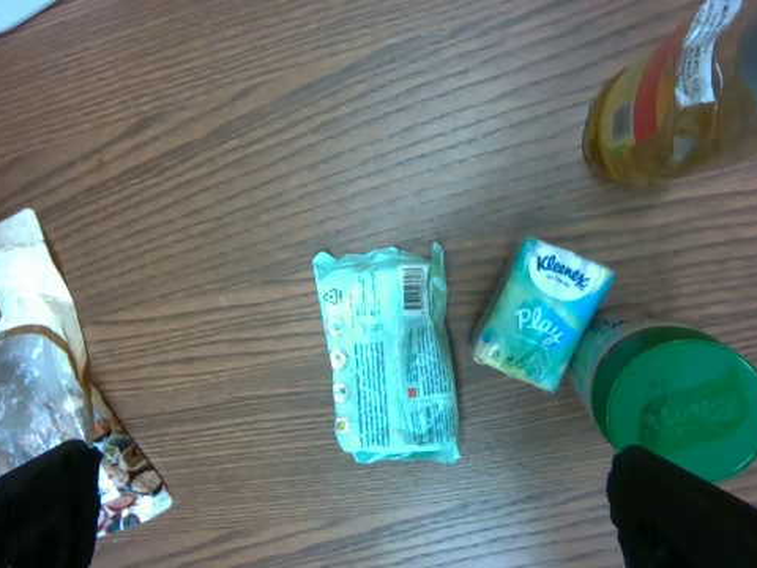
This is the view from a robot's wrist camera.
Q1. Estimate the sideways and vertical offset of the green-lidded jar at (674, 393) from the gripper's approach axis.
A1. It's 13 centimeters right and 6 centimeters down in the gripper's frame.

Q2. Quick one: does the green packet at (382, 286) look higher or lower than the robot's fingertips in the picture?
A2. The green packet at (382, 286) is higher in the picture.

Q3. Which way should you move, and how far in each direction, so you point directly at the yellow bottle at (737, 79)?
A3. Shift it 11 centimeters right and 6 centimeters up.

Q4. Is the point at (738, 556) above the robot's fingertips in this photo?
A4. Nope.

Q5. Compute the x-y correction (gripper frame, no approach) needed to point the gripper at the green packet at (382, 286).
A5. The alignment correction needed for the green packet at (382, 286) in gripper coordinates is 1 centimeter right and 5 centimeters down.

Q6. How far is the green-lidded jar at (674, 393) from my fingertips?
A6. Around 18 centimeters, I'd say.

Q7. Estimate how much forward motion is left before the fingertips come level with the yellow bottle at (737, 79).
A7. About 9 centimeters along the axis.

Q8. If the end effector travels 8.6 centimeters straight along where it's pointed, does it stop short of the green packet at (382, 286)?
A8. Yep

